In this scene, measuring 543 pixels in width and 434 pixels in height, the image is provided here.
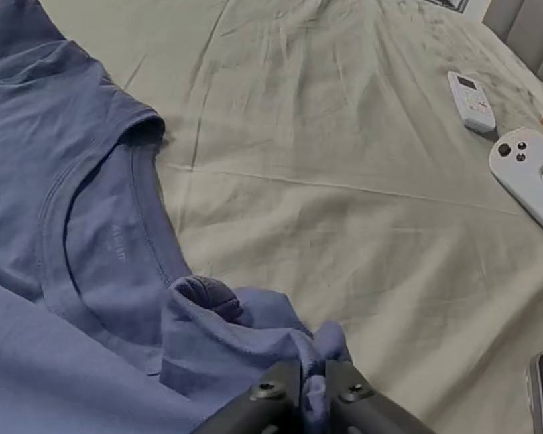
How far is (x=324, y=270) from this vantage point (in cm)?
23.5

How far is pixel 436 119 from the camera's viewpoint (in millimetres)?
392

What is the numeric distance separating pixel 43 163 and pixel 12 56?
17.2cm

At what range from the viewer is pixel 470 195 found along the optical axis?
315 millimetres

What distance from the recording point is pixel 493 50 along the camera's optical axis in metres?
0.654

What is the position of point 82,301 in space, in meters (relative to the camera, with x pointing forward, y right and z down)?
(0.188, -0.102, 0.045)

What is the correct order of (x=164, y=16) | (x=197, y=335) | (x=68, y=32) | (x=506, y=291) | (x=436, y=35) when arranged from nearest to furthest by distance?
(x=197, y=335) < (x=506, y=291) < (x=68, y=32) < (x=164, y=16) < (x=436, y=35)

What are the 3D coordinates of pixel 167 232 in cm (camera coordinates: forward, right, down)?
(22.6, -6.3, 0.9)

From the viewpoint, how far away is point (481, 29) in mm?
756

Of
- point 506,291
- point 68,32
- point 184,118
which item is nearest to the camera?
point 506,291

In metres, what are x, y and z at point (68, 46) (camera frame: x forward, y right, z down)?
(0.319, -0.204, -0.163)

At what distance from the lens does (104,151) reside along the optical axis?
0.825 ft

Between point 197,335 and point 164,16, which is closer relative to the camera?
point 197,335

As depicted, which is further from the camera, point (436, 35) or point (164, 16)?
point (436, 35)

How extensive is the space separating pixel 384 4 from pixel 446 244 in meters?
0.630

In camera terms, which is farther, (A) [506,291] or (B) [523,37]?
(B) [523,37]

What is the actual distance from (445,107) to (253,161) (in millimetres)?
275

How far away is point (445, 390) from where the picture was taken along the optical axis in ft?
0.625

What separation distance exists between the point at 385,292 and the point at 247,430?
176 millimetres

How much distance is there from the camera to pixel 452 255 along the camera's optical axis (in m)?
0.263

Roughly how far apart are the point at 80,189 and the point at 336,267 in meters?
0.175

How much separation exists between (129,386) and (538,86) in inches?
29.20

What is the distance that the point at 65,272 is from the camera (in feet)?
0.638
